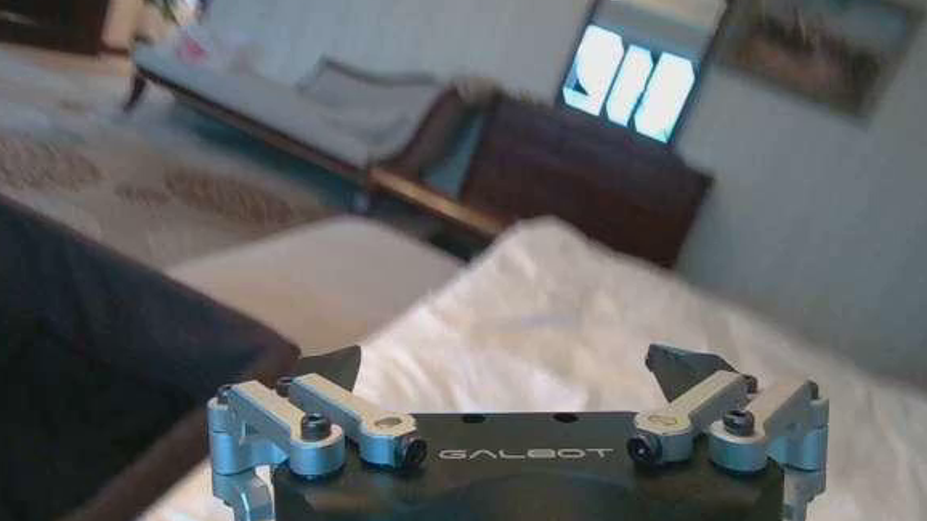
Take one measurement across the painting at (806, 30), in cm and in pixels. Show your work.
Real size ≈ 80.2 cm
Opposite edges: (741, 5), (895, 65)
Size in the image = sqrt((895 - 741)^2 + (65 - 5)^2) = 165 px
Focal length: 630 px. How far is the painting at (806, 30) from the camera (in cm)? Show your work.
Depth = focal length * real size / size in the image = 630 * 80.2 / 165 = 306.2 cm
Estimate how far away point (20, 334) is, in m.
0.63
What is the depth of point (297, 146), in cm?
319.6
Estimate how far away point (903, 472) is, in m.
1.01
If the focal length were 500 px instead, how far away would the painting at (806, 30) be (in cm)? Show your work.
Depth = focal length * real size / size in the image = 500 * 80.2 / 165 = 243.0 cm
